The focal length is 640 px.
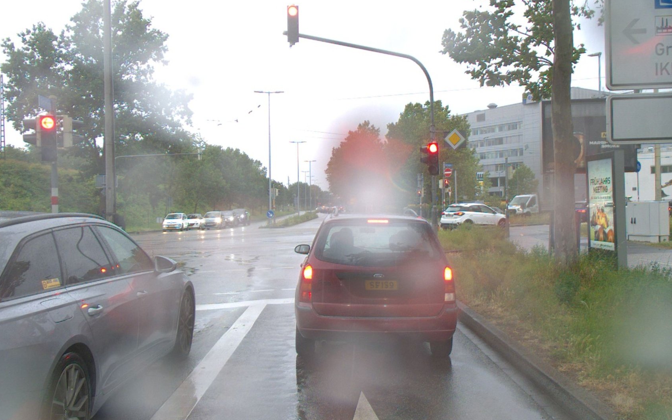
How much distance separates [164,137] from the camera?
2521 inches

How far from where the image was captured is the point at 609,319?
6.84 m

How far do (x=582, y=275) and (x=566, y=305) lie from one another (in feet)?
2.09

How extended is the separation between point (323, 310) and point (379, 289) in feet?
1.88

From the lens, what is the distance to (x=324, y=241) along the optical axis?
20.3ft

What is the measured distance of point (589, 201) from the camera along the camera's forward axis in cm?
696

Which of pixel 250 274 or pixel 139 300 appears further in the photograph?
pixel 250 274

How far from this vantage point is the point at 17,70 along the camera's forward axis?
58.9 m

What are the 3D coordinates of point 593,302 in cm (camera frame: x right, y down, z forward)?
(335, 114, 824)

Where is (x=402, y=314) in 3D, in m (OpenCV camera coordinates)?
(0.63, 0.94, 6.02)

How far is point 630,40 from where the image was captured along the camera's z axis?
6.69m

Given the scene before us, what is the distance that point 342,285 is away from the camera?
6073mm

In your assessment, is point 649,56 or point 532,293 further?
point 532,293

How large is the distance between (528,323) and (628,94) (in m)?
2.80

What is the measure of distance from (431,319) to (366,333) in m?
0.62

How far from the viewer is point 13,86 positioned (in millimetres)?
61126

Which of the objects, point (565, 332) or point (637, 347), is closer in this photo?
point (637, 347)

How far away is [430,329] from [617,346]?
188 cm

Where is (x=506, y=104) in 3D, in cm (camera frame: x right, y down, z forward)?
(191, -112, 714)

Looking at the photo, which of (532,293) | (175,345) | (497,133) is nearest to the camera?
(175,345)

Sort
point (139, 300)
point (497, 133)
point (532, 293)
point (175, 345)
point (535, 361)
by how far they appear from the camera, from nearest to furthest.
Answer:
1. point (139, 300)
2. point (175, 345)
3. point (535, 361)
4. point (497, 133)
5. point (532, 293)

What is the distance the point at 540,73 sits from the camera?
6.98 meters

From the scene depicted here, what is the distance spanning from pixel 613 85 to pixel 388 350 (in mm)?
3610
